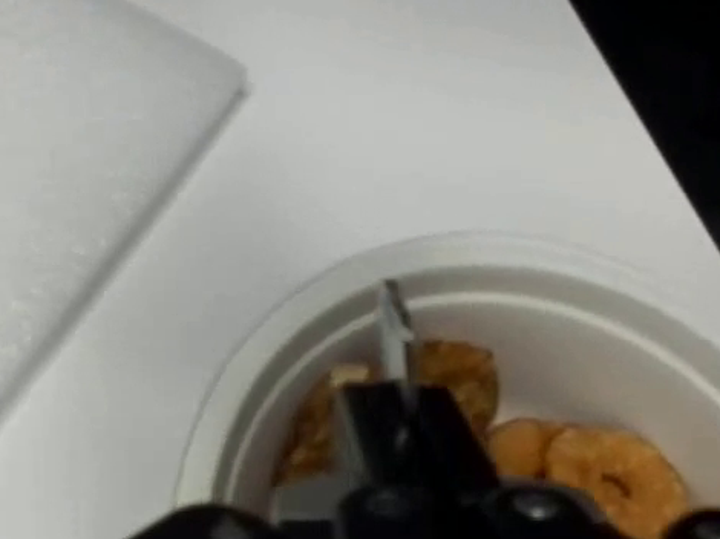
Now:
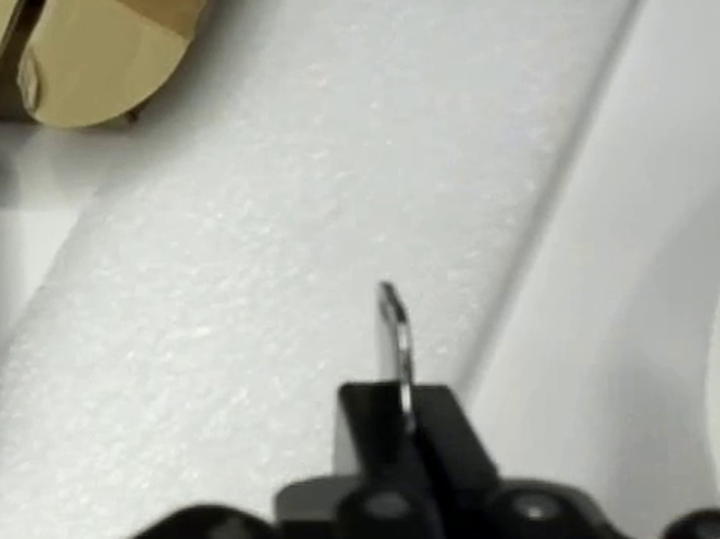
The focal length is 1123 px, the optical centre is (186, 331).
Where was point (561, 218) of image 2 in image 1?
[123, 278]
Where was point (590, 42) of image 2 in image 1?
[185, 132]
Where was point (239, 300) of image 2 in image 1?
out of view
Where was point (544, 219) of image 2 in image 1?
[108, 275]
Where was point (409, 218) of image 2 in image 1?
out of view
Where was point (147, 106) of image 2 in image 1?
out of view
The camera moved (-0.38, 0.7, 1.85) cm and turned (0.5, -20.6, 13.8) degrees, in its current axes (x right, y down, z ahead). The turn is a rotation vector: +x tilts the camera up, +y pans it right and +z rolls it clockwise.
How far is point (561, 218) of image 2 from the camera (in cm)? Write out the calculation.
Match in image 1: (123, 278)
Lens distortion: small
Without the rotation = (123, 278) rotated by (-0.5, 20.6, -13.8) degrees = (523, 253)
Parallax in x = 523 − 561 = -38 px
Pixels from centre = 523 − 186 = 337 px
Depth = (focal length × move right − pixels from centre × move ahead) ÷ parallax = (1123 × (-0.38) − 337 × 1.85) ÷ (-38) = (-426.74 − 623.45) ÷ (-38) = -1050.19 ÷ (-38) = 27.6 cm
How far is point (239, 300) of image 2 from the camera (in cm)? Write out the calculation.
Match in image 1: out of view, so can't triangulate
Estimated depth ≈ 28.4 cm
